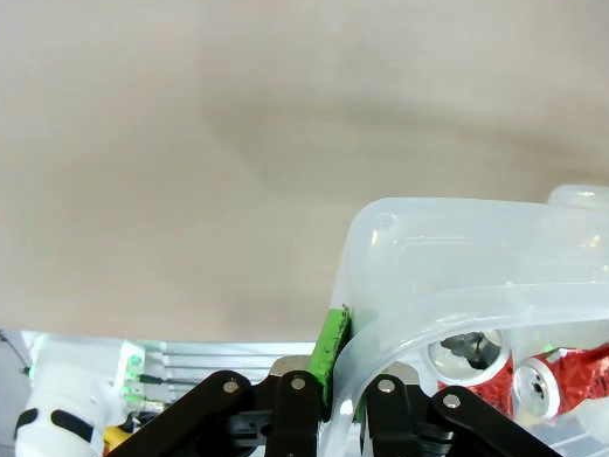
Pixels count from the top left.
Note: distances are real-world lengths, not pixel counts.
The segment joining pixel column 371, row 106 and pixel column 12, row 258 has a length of 0.36 m.
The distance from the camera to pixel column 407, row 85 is 0.31 m.
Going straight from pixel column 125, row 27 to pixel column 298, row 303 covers 0.29 m.
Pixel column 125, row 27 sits 0.27 m from the camera.
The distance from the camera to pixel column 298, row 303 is 0.41 m.
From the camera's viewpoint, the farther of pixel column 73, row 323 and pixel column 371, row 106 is pixel column 73, row 323.
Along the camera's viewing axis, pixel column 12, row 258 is 0.35 m out.
